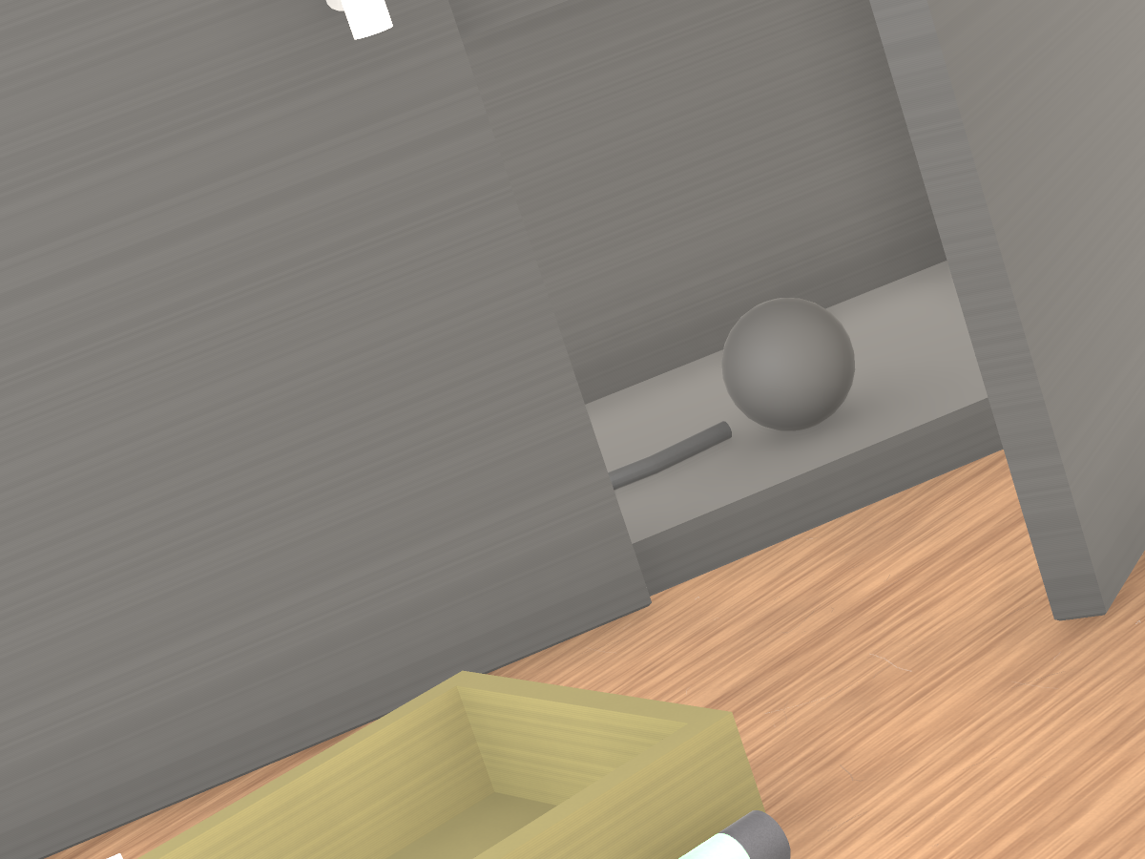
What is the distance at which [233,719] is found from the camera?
0.78 meters

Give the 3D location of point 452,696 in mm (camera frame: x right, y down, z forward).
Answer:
(-31, 68, 699)

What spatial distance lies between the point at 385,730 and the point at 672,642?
0.12 metres

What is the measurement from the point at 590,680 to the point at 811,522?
0.340ft

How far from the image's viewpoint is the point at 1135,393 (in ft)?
2.41

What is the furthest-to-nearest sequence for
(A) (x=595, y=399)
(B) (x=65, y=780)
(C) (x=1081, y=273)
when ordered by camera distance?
1. (A) (x=595, y=399)
2. (B) (x=65, y=780)
3. (C) (x=1081, y=273)

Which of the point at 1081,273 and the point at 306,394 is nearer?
the point at 1081,273

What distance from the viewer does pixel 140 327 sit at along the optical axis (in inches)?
29.77

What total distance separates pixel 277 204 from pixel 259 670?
13.3 cm

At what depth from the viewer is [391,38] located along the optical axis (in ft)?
2.50

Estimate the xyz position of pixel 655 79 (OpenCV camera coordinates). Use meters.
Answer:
(0.030, -0.127, 0.993)

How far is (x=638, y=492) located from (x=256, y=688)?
154 mm

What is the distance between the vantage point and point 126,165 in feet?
2.46

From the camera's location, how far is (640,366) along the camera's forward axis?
3.308 ft

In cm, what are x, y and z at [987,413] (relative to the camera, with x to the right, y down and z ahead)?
(12.9, -0.5, 84.9)

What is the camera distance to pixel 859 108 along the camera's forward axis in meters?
1.02

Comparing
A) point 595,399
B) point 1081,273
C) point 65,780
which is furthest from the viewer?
point 595,399

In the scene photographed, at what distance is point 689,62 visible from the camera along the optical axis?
3.265 feet

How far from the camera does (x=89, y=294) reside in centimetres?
75.1

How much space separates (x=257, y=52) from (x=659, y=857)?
0.27 m

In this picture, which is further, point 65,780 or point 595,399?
point 595,399

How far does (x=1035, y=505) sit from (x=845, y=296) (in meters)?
0.35
